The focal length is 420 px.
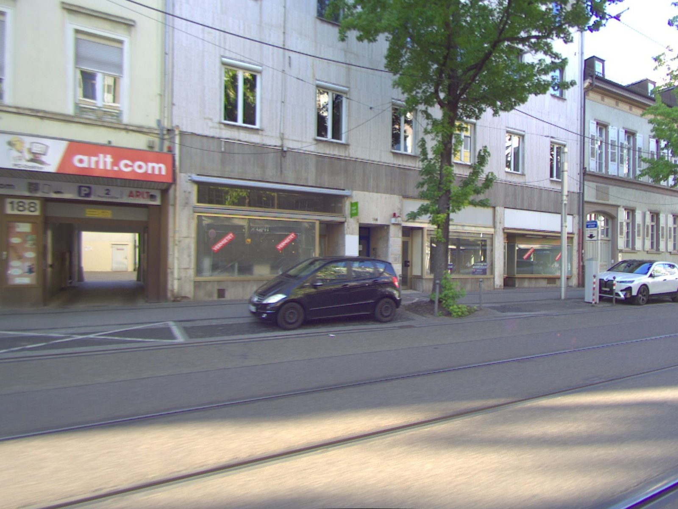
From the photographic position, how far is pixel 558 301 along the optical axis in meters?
14.0

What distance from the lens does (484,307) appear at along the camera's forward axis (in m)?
11.7

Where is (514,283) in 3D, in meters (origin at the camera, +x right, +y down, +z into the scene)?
(8.46, 1.32, 19.56)

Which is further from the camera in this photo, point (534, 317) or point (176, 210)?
point (176, 210)

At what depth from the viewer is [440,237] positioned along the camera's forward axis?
12356mm

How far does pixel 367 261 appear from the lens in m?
12.0

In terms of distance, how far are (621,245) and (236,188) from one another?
22.1m

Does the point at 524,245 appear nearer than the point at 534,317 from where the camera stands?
No

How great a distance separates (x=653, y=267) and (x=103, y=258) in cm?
3512

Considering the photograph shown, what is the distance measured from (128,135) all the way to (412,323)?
31.7 feet

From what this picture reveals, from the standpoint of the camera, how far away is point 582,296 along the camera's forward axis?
50.3ft

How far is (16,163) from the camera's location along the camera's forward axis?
36.7 feet

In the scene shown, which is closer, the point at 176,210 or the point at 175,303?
the point at 175,303

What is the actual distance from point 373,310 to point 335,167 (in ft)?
21.5

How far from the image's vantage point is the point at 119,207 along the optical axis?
41.6ft

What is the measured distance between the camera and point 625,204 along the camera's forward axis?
24596 mm

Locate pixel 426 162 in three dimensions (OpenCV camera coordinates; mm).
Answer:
(2551, -2562, 11918)

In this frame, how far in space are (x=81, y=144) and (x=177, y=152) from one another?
298 centimetres

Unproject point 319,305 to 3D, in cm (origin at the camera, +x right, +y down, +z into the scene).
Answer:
(-44, 115, 984)

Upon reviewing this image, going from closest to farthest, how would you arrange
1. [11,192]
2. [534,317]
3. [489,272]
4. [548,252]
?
1. [534,317]
2. [11,192]
3. [489,272]
4. [548,252]

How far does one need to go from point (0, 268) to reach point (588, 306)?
16.5 meters

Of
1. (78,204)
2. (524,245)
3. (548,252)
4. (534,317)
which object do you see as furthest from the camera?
(548,252)

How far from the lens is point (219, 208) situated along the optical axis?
13.7 m
